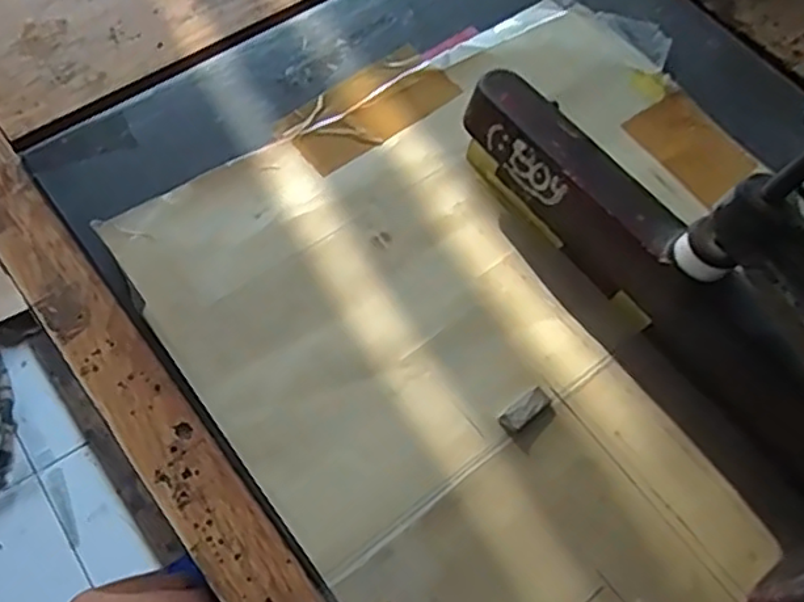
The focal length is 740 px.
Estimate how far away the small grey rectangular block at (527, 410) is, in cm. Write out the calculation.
Edge pixels: (502, 428), (545, 392)
Real size ~ 2.5 cm
Apparent size = sqrt((545 - 502)**2 + (428 - 392)**2) = 56 px
Depth = focal length * real size / apparent size = 740 * 2.5 / 56 = 33.0 cm
